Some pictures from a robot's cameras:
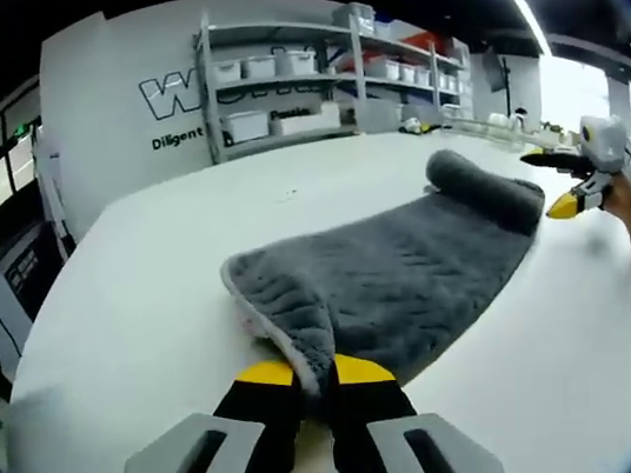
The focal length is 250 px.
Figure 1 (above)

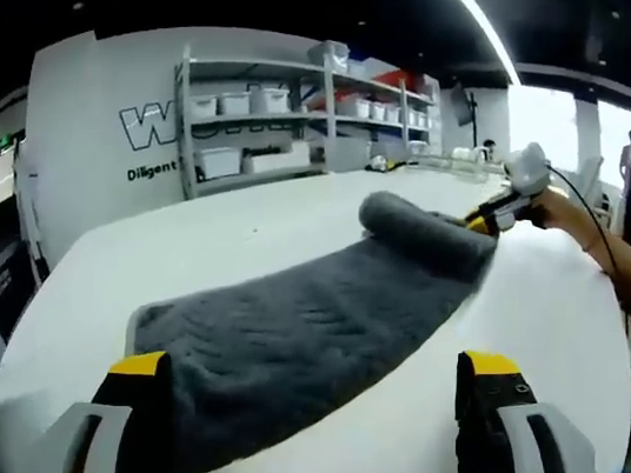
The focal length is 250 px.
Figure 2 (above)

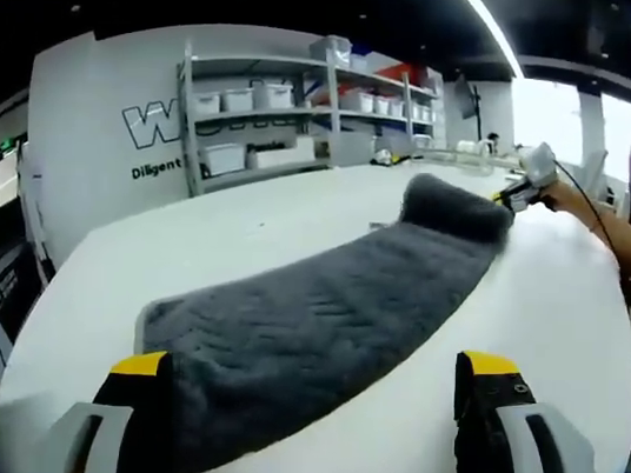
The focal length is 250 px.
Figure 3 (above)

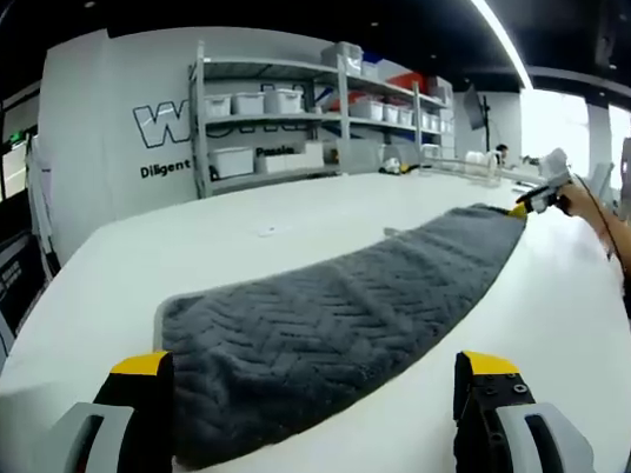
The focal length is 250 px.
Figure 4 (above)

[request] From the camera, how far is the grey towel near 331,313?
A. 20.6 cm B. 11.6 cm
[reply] A
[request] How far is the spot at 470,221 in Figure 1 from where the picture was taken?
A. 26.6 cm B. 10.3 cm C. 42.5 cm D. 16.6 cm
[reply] A
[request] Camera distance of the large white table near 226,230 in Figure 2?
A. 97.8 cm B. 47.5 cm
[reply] B
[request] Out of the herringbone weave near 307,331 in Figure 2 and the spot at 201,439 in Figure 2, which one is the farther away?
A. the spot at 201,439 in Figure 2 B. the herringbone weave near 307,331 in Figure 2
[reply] B
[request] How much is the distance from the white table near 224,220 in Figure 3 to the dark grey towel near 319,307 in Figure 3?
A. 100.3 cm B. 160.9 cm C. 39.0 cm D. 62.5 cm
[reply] C
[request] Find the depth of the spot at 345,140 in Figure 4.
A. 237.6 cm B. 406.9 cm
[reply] A
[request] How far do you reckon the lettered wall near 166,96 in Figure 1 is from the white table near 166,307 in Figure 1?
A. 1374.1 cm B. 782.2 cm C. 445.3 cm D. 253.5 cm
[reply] D
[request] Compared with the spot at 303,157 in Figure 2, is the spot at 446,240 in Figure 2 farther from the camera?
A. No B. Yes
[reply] A
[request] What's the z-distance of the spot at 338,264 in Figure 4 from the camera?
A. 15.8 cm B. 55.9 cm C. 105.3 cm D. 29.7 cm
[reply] D
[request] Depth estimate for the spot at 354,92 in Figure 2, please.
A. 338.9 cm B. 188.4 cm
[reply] A
